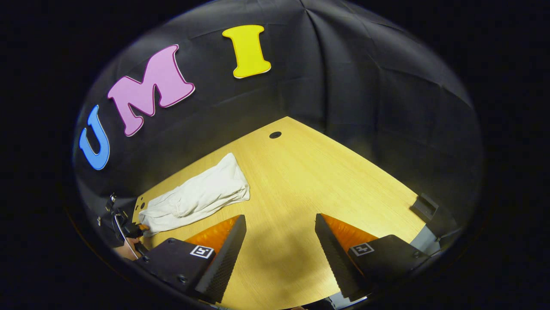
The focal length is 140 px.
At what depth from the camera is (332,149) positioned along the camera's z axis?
43.0 cm

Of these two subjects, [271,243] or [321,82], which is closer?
[271,243]

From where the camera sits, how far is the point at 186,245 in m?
0.063

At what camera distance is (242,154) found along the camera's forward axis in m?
0.560

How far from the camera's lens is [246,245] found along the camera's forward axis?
0.260 meters

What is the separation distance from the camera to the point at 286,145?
0.521 meters

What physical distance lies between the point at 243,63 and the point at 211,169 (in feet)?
1.642

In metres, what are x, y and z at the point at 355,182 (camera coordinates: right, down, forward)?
(0.206, 0.070, 0.311)

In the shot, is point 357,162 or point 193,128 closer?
point 357,162

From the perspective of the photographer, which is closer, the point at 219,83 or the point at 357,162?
the point at 357,162

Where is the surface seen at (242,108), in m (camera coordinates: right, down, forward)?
(-0.149, -0.248, 0.561)

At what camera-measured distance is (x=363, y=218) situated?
230 millimetres

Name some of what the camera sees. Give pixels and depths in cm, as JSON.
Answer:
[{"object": "trousers", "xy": [197, 196], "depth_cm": 38.5}]

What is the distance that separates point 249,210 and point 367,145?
74.3cm

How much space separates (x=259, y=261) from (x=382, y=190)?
34.6 cm

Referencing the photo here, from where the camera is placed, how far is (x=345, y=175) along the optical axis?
338 mm

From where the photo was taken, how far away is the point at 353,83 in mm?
498

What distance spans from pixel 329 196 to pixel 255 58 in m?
0.600
